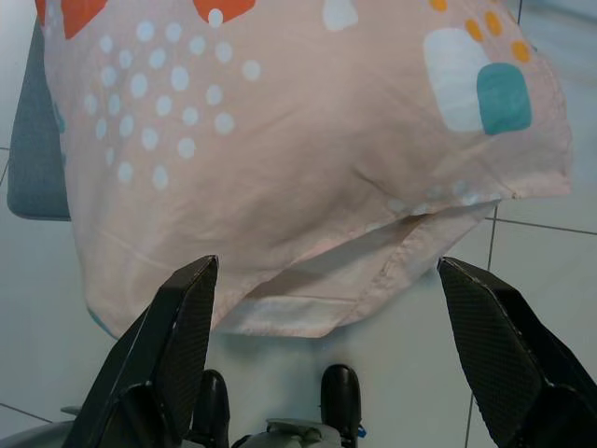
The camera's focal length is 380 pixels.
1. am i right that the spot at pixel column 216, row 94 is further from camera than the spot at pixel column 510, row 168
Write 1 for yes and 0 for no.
0
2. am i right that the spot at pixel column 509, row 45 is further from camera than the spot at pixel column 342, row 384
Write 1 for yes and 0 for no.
0
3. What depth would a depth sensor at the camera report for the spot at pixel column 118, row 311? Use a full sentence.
In this image, the depth of the spot at pixel column 118, row 311 is roughly 272 mm.
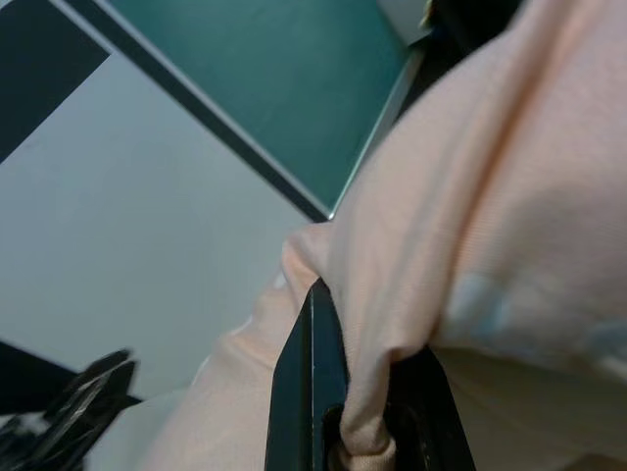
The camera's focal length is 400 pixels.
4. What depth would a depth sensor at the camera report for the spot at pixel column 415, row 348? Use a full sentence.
In this image, the depth of the spot at pixel column 415, row 348 is roughly 63 mm.
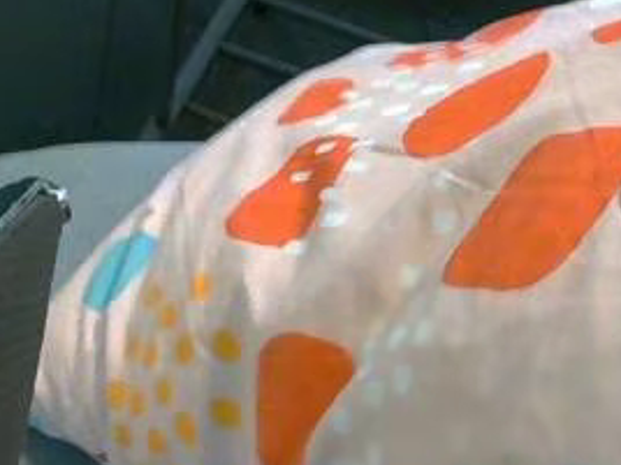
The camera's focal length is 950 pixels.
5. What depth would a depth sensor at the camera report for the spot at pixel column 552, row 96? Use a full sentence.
In this image, the depth of the spot at pixel column 552, row 96 is roughly 271 mm.
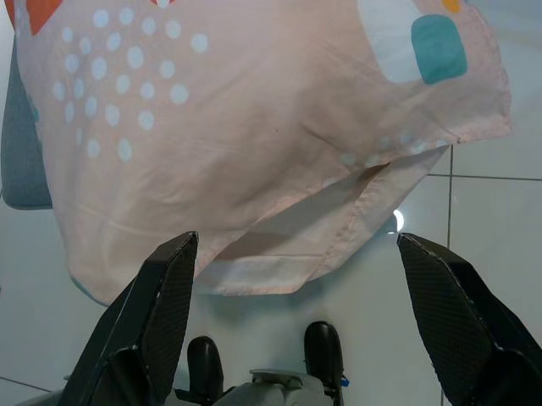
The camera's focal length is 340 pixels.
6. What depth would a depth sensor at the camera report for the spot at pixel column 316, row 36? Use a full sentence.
In this image, the depth of the spot at pixel column 316, row 36 is roughly 253 mm.
